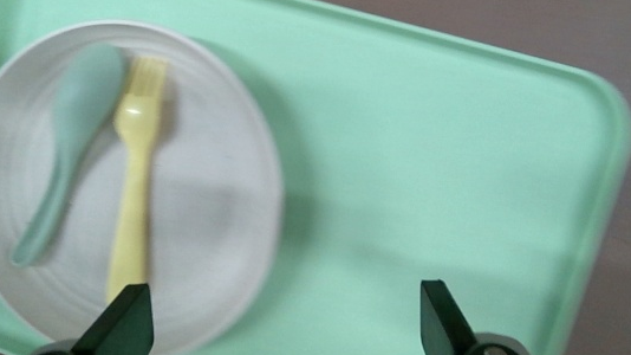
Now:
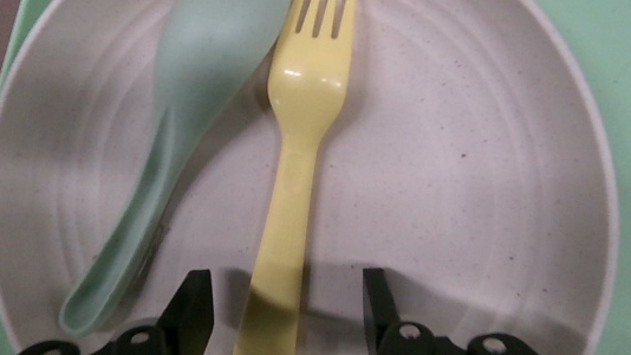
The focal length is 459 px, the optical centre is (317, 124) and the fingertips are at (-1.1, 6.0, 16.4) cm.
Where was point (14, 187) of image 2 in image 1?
out of view
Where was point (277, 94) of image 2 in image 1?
[123, 127]
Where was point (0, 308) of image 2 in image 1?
out of view
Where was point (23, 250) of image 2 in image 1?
out of view
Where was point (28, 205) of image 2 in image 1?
out of view
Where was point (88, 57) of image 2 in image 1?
[16, 109]
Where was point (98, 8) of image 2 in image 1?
[19, 82]
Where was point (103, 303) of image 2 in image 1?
[35, 249]
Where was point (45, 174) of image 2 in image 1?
out of view
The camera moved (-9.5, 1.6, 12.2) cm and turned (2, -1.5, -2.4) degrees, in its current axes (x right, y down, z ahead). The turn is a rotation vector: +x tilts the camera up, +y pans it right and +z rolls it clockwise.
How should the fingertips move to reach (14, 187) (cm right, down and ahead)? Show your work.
Same point in image 1: out of view, so can't triangulate
Depth by eye ~ 15.7 cm
Right of the camera = (x - centre x) * depth / focal length = (14 - 317) * 15.7 / 459 = -10.4 cm
Down from the camera = (y - centre y) * depth / focal length = (187 - 124) * 15.7 / 459 = 2.2 cm
Offset = (right, down, depth) - fingertips = (-10.4, 2.2, 15.7) - (-1.1, 6.0, 16.4) = (-9.3, -3.8, -0.7) cm
Between the fingers? no
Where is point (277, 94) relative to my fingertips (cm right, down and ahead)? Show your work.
Same point in image 1: (123, 127)
Lens distortion: small
Corrected for the turn = (123, 127) rotated by (-2, 1.5, 2.4) degrees = (137, 135)
Disparity in x = 137 - 277 = -140 px
Pixels from centre = 137 - 317 = -180 px
Depth = (focal length * move right - pixels from centre * move ahead) / disparity = (459 * (-9.5) - (-180) * 12.2) / (-140) = (-4360.5 - (-2196)) / (-140) = -2164.5 / (-140) = 15.5 cm
Right of the camera = (x - centre x) * depth / focal length = (277 - 317) * 15.5 / 459 = -1.4 cm
Down from the camera = (y - centre y) * depth / focal length = (94 - 124) * 15.5 / 459 = -1.0 cm
Offset = (right, down, depth) - fingertips = (-1.4, -1.0, 15.5) - (-1.1, 6.0, 16.4) = (-0.3, -7.0, -0.9) cm
Between the fingers? no
